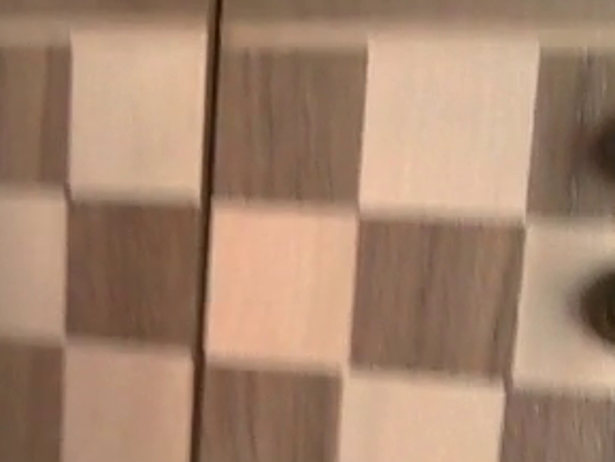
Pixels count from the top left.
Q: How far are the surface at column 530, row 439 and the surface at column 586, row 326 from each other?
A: 2.3 cm
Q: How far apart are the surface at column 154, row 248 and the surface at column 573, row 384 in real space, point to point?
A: 8.3 cm
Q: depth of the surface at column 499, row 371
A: 17.9 cm
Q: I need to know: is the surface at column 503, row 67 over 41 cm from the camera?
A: no
